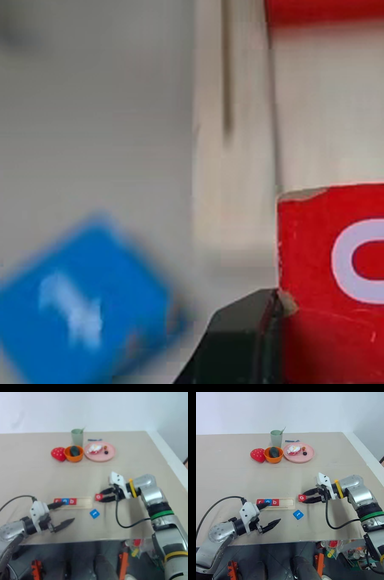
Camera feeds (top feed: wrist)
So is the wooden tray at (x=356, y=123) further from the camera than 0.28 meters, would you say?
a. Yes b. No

b.

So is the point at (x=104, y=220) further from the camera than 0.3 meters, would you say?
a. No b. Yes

a.

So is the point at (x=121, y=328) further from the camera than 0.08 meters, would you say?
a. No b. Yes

b.

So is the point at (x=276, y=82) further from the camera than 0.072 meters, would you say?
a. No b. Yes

b.

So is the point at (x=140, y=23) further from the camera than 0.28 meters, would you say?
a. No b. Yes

a.

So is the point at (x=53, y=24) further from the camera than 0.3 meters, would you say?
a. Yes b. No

b.

